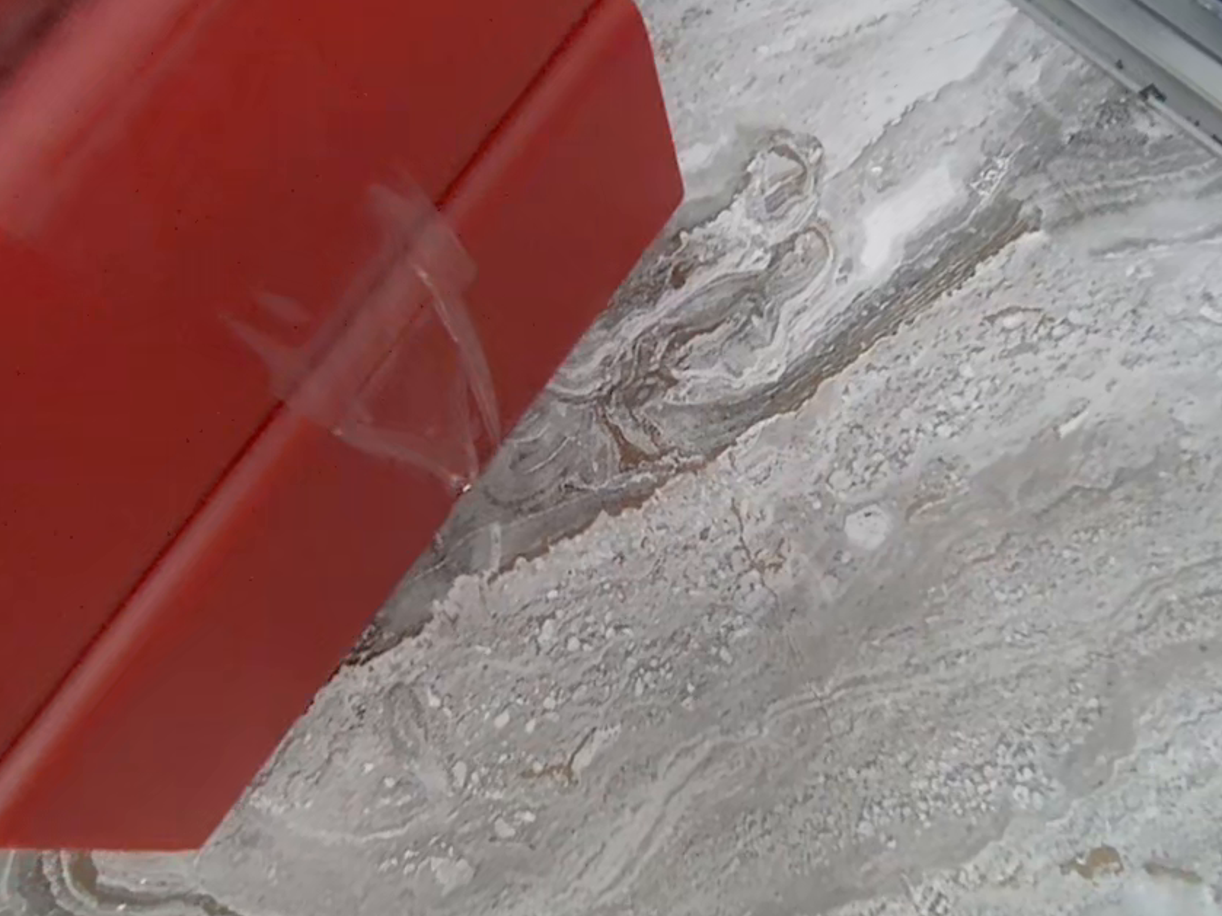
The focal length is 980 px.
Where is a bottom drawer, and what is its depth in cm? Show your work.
Pixel: (140, 752)
Opposite edges: (67, 847), (657, 85)
Size in the image = sqrt((657 - 67)**2 + (847 - 85)**2) = 964 px
Physical size ~ 19.9 cm
Distance = focal length * physical size / size in the image = 980 * 19.9 / 964 = 20.2 cm
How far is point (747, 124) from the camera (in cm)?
28.9
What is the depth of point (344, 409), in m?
0.20
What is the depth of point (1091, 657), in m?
0.22
